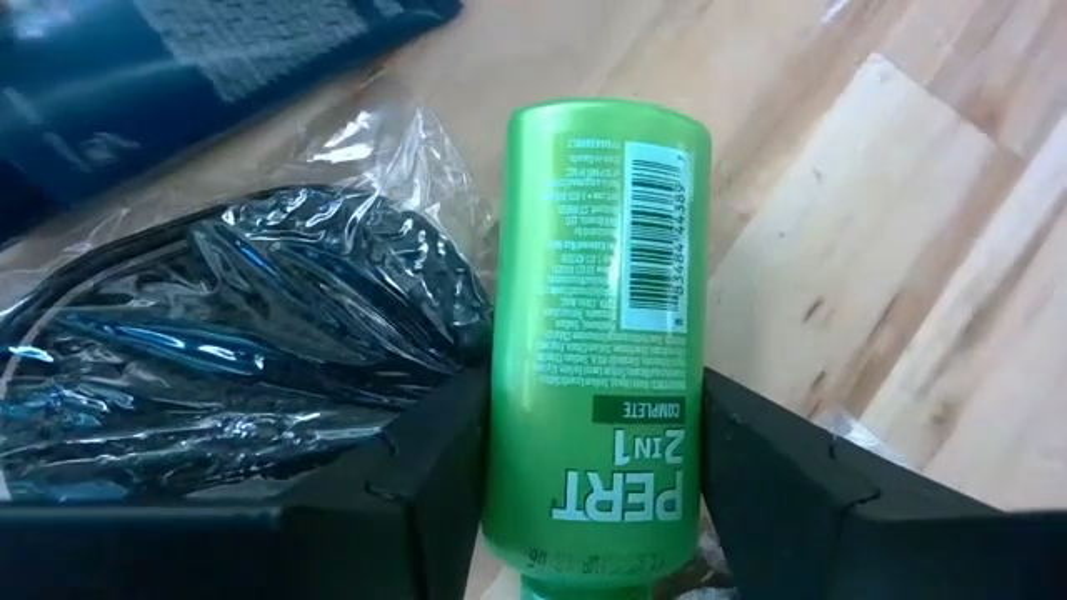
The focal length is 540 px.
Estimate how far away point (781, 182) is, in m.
0.11
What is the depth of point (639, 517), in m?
0.08
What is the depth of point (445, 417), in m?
0.08
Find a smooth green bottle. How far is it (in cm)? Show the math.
Location: (597, 334)
Endpoints: (494, 346), (702, 353)
Apparent size = √((702 - 494)² + (353 - 346)²) = 208 px
Real size ≈ 3.3 cm
Distance = focal length · real size / apparent size = 540 · 3.3 / 208 = 8.6 cm
